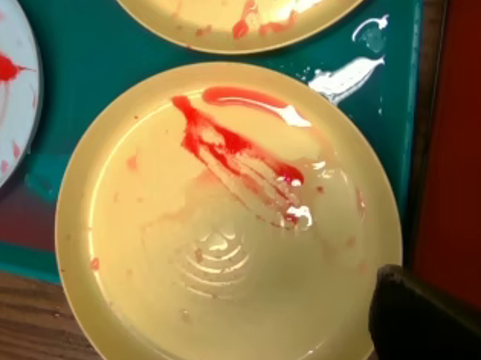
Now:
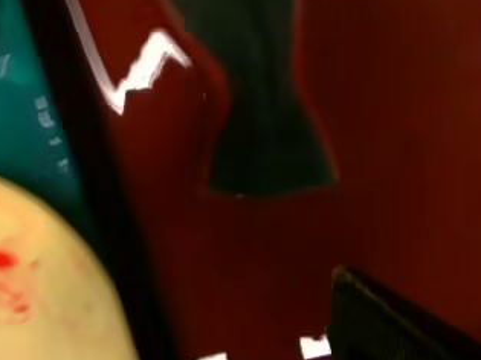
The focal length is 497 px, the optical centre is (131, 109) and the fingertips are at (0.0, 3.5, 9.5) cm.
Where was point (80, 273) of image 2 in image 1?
[358, 211]
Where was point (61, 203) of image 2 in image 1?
[382, 150]
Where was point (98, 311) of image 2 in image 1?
[359, 248]
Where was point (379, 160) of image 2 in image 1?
out of view
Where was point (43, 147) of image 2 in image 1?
[374, 100]
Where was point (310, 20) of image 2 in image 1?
out of view
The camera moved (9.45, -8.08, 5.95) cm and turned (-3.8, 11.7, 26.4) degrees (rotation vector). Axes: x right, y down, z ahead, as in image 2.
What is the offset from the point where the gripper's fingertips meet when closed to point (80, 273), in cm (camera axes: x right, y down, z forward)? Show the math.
In image 1: (358, 211)
Lens distortion: small
Corrected for the turn = (358, 211) rotated by (3.8, -11.7, -26.4) degrees = (259, 91)
Parallax in y = 91 - 273 = -182 px
Pixels from centre = 91 - 109 = -18 px
Depth = (focal length × move down - pixels from centre × move ahead) / parallax = (497 × (-8.08) - (-18) × 5.95) / (-182) = (-4015.76 - (-107.1)) / (-182) = -3908.66 / (-182) = 21.5 cm
Right of the camera = (x - centre x) × depth / focal length = (80 - 131) × 21.5 / 497 = -2.2 cm
Down from the camera = (y - centre y) × depth / focal length = (273 - 109) × 21.5 / 497 = 7.1 cm
Offset = (right, down, depth) - fingertips = (-2.2, 7.1, 21.5) - (0.0, 3.5, 9.5) = (-2.2, 3.6, 12.0) cm
Is that point where the fingertips would close? no
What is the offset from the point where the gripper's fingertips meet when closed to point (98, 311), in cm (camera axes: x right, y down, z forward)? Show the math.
In image 1: (359, 248)
Lens distortion: small
Corrected for the turn = (359, 248) rotated by (3.8, -11.7, -26.4) degrees = (274, 121)
Parallax in y = 121 - 311 = -190 px
Pixels from centre = 121 - 109 = 12 px
Depth = (focal length × move down - pixels from centre × move ahead) / parallax = (497 × (-8.08) - 12 × 5.95) / (-190) = (-4015.76 - 71.4) / (-190) = -4087.16 / (-190) = 21.5 cm
Right of the camera = (x - centre x) × depth / focal length = (98 - 131) × 21.5 / 497 = -1.4 cm
Down from the camera = (y - centre y) × depth / focal length = (311 - 109) × 21.5 / 497 = 8.7 cm
Offset = (right, down, depth) - fingertips = (-1.4, 8.7, 21.5) - (0.0, 3.5, 9.5) = (-1.4, 5.2, 12.0) cm
Is that point where the fingertips would close? no
